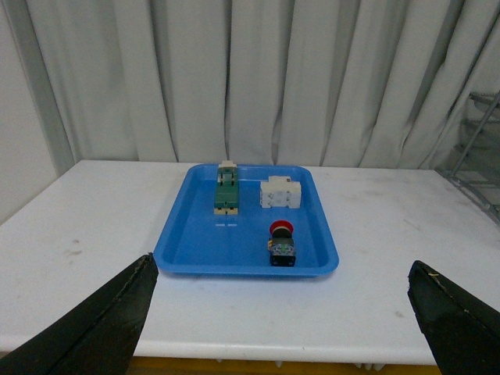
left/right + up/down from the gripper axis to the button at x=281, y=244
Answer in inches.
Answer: right: 1.5; down: 9.0
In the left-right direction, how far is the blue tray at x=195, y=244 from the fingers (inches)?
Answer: left: 3.8
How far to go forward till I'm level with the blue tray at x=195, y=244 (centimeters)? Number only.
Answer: 31.9
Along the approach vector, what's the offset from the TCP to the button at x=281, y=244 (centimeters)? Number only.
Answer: 28.3
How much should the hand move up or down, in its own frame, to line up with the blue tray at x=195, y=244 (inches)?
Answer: down: 10.2
